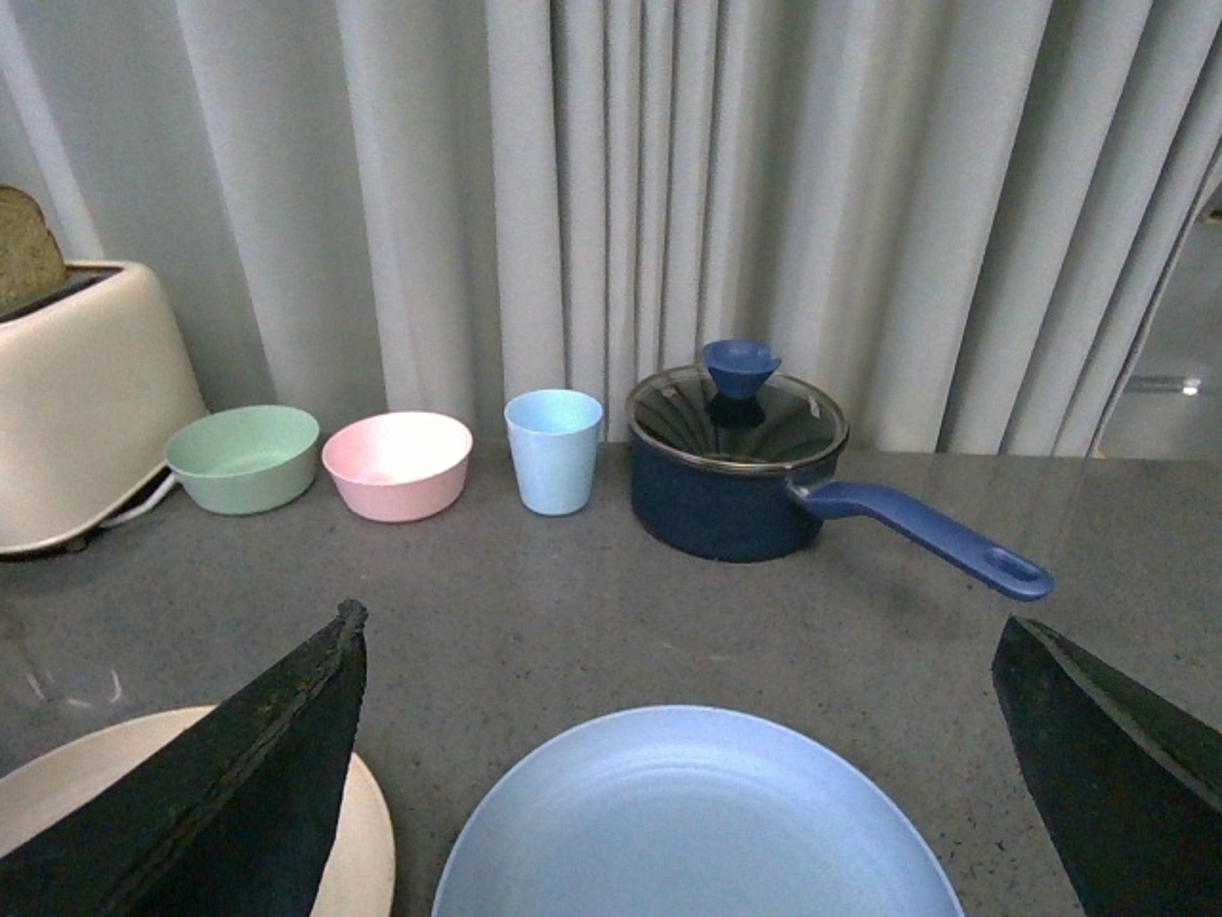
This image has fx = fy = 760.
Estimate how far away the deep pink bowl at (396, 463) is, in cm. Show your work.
Real span ≈ 11.2 cm
Opposite edges: (325, 466), (466, 466)
Span in the image = 466 − 325 = 141 px
Distance from the camera = focal length × real span / span in the image = 760 × 11.2 / 141 = 60.4 cm
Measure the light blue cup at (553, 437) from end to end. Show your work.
Real span ≈ 10.5 cm
Opposite edges: (553, 390), (553, 514)
Span in the image = 514 − 390 = 124 px
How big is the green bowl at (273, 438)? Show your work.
Real span ≈ 11.5 cm
Opposite edges: (167, 459), (316, 459)
Span in the image = 316 − 167 = 149 px
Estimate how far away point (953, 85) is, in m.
0.565
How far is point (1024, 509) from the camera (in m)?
0.627
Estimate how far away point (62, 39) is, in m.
0.556
